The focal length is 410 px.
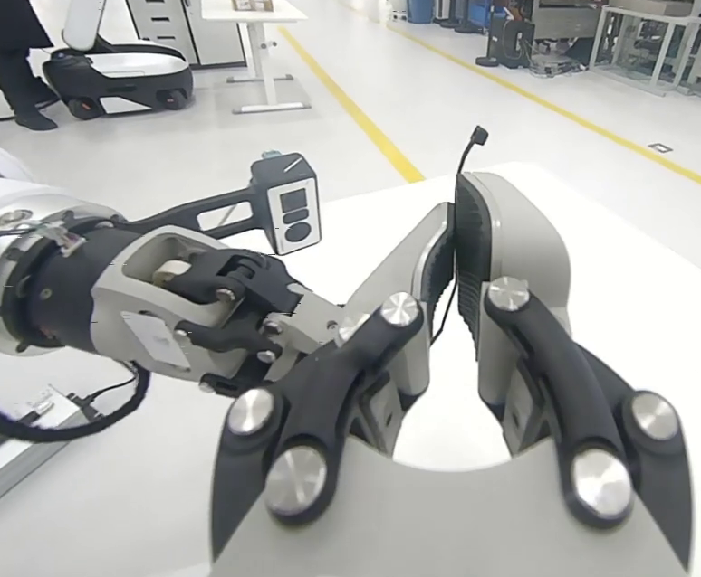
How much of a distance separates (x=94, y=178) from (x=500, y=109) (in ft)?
8.106

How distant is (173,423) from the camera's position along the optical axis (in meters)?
1.230

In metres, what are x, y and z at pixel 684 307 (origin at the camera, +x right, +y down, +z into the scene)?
(0.424, 0.032, 0.447)

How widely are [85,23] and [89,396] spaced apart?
93.67 inches

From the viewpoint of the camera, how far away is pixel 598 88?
9.759ft

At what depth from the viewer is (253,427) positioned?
2.98 inches

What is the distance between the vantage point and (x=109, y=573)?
3.367 feet

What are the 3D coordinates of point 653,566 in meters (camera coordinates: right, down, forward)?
(0.038, 0.034, 0.051)

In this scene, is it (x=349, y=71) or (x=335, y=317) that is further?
(x=349, y=71)

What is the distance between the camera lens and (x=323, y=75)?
339.8 centimetres

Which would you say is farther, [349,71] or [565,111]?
[349,71]

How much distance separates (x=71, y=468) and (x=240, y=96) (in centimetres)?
260.3

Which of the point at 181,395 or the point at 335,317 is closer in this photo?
the point at 335,317

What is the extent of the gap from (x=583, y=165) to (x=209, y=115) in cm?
244.4

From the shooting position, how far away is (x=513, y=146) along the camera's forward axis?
88.55 inches

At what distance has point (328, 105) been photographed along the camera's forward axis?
288.3 cm

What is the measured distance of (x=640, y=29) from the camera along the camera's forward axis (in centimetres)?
307.7
